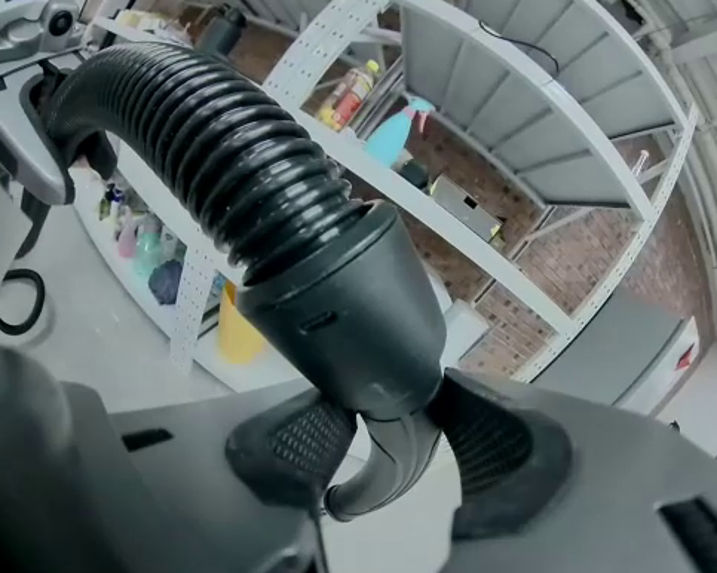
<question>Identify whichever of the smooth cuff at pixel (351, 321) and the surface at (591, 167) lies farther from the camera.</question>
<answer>The surface at (591, 167).</answer>
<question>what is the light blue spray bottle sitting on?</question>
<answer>the light blue spray bottle is on a white metal shelf.</answer>
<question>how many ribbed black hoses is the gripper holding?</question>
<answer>just one</answer>
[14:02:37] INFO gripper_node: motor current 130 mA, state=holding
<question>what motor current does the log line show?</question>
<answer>130 mA</answer>
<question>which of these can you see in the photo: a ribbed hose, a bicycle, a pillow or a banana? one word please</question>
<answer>hose</answer>
